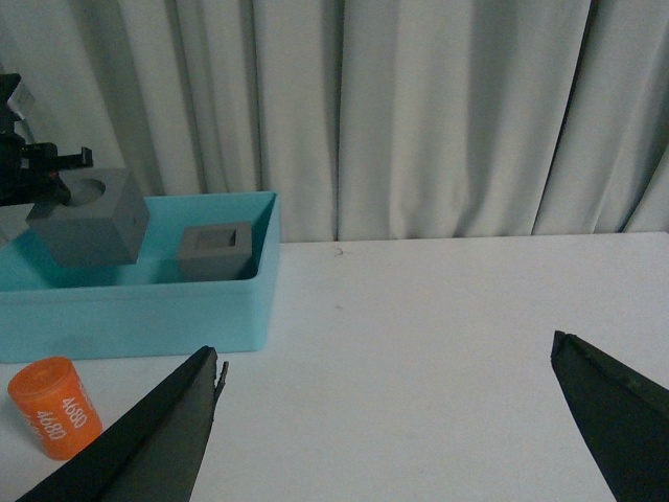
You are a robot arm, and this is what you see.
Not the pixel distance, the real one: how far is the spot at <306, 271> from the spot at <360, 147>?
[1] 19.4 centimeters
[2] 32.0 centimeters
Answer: 1
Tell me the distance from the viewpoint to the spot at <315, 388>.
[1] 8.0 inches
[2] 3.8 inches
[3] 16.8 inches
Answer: 3
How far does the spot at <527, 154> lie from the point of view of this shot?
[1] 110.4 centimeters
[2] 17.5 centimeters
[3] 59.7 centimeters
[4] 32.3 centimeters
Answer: 3
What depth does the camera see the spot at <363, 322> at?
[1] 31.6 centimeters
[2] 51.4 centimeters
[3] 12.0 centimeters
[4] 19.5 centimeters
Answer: 2
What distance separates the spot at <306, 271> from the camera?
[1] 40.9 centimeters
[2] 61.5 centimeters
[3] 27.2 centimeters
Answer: 2
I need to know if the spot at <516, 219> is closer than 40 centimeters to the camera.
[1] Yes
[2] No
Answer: 2
